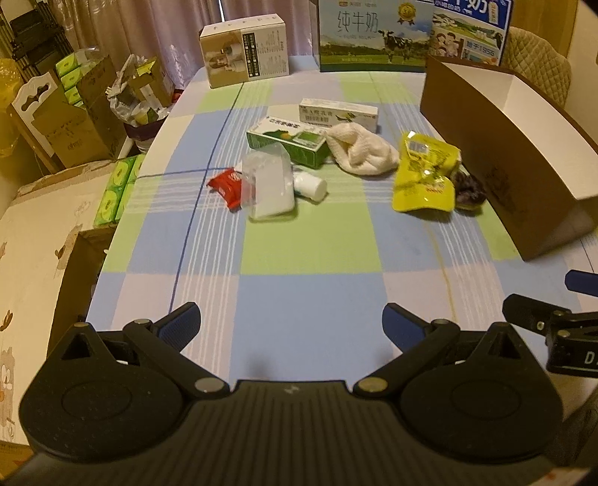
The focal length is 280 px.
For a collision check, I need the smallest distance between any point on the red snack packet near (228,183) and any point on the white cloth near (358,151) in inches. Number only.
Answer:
4.8
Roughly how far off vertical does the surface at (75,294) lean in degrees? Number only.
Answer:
5
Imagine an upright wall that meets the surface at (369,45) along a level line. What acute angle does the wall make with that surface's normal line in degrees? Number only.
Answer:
89
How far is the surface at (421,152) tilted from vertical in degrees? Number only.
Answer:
68
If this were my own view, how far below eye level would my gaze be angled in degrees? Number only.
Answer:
57
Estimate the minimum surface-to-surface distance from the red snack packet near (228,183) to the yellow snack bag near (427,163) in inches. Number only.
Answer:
7.3
